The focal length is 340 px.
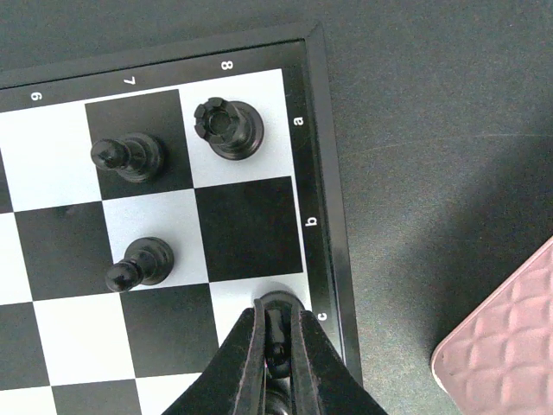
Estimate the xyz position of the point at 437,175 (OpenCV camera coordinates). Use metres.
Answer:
(0.056, -0.012, 0.119)

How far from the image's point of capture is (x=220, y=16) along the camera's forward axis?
11.7cm

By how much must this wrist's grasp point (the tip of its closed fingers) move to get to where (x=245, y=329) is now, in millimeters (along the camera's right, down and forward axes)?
(-8, -6, -20)

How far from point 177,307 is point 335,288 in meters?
0.05

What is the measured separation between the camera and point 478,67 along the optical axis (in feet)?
0.37

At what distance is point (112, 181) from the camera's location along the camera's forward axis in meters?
0.11

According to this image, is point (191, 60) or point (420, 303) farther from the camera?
point (420, 303)

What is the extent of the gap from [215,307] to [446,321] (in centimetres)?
8.5

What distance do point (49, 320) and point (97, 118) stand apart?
72 mm

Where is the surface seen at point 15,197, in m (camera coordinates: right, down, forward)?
(-0.088, -0.004, 0.113)

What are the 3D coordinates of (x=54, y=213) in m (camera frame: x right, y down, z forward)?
(-0.075, 0.001, 0.113)

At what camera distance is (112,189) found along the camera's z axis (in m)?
0.11

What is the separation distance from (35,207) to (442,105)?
0.469ft

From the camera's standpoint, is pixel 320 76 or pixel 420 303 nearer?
pixel 320 76

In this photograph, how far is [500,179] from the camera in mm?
118

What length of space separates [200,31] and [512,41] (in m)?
0.11

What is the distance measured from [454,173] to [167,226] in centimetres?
10.0

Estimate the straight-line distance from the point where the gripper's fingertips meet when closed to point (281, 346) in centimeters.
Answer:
0.5

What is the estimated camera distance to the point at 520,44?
112mm

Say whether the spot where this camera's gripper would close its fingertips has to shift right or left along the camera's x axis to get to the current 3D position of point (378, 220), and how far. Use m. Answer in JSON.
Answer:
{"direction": "right", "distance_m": 0.036}

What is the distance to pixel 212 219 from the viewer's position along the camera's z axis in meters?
0.11

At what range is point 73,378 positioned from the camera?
0.12m

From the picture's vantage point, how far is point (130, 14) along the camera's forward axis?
11.8 centimetres

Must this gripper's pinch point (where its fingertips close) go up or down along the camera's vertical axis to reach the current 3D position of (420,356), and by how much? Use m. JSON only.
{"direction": "down", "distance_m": 0.023}
